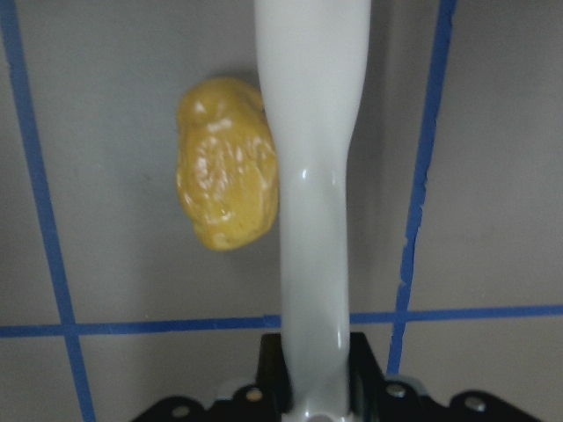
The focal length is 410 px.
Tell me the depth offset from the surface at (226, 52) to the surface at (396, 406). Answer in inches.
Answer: -4.4
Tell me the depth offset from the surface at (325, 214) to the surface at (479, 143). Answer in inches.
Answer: 4.5
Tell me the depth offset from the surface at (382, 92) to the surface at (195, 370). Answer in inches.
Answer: 2.3
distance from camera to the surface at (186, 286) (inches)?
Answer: 10.5
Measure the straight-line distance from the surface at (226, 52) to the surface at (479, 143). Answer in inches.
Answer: 6.4
